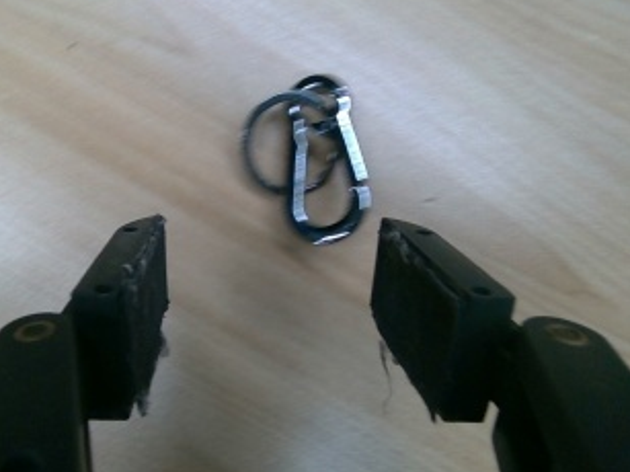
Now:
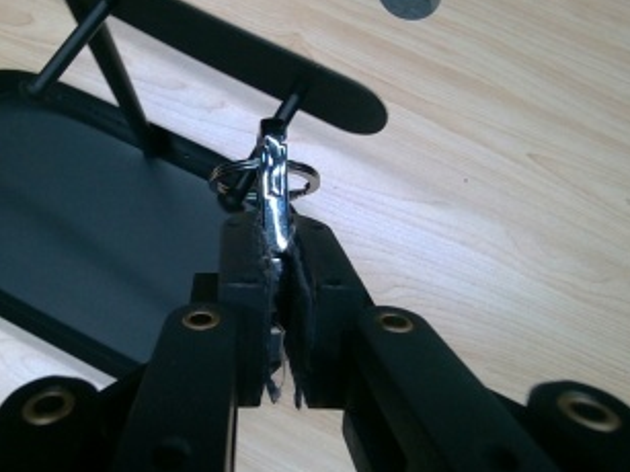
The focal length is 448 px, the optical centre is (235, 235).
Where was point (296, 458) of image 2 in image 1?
[347, 30]
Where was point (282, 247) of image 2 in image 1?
moved
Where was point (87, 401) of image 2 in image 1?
on the gripper
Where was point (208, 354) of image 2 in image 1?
on the gripper
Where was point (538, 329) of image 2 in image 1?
out of view
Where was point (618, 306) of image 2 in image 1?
out of view
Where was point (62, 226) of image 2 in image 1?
out of view
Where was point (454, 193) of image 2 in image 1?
out of view
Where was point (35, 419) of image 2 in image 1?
on the gripper
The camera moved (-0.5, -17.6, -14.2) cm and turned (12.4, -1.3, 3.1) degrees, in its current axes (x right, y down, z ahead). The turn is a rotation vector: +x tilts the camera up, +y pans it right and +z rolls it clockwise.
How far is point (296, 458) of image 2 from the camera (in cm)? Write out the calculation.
In image 1: (347, 30)
Lens distortion: small
Corrected for the turn = (347, 30) rotated by (-12.4, 1.3, -3.1) degrees = (341, 132)
Disparity in y = 132 - 458 = -326 px
Pixels from centre = 132 - 235 = -103 px
Depth = (focal length × move down - pixels from centre × move ahead) / disparity = (448 × (-17.6) - (-103) × (-14.2)) / (-326) = (-7884.8 - 1462.6) / (-326) = -9347.4 / (-326) = 28.7 cm
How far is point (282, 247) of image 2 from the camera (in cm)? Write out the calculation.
In image 1: it moved, so can't triangulate
Estimated depth ≈ 9.4 cm
